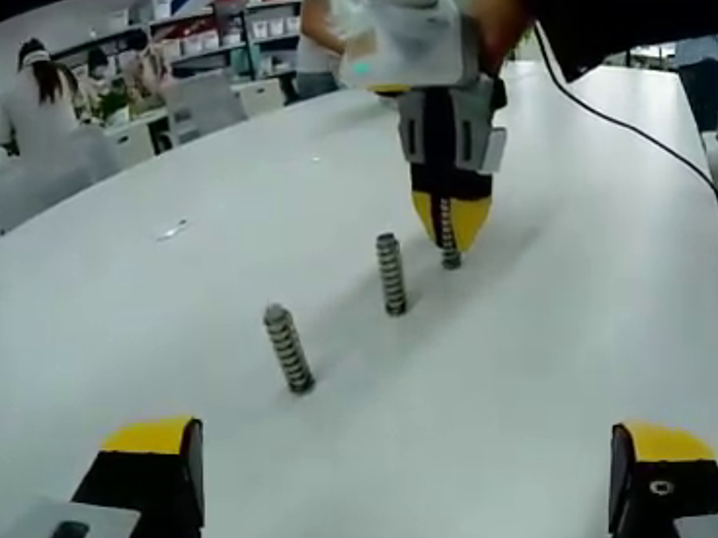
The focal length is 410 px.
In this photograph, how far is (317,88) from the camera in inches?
62.56

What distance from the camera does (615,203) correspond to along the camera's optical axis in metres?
0.365

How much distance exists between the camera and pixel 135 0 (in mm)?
3736

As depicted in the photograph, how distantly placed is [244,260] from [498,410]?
281mm

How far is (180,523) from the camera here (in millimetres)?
73

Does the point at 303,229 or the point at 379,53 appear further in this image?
the point at 303,229

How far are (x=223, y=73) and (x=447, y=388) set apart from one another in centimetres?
270.0

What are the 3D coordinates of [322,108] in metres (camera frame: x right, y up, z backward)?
(-0.116, 0.472, -1.156)

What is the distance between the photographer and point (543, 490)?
6.14 inches

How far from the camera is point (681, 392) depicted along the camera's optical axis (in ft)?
0.562

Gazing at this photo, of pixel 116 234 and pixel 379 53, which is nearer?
pixel 379 53

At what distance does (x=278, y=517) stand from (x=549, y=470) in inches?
5.12

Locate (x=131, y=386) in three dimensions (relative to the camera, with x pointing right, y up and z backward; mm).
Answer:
(-168, -88, -262)

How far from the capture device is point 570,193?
40.0 cm

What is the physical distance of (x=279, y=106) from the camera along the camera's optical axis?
317.1cm

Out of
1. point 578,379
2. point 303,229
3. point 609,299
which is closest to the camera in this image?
point 578,379

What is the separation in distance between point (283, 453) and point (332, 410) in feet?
0.125

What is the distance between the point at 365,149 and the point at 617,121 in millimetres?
474

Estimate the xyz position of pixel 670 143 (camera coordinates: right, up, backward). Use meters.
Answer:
(0.496, 0.198, -0.503)

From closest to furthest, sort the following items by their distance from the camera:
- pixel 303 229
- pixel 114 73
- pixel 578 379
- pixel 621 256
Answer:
pixel 578 379
pixel 621 256
pixel 303 229
pixel 114 73

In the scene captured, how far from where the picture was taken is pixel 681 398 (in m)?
0.168

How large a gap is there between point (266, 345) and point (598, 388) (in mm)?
215
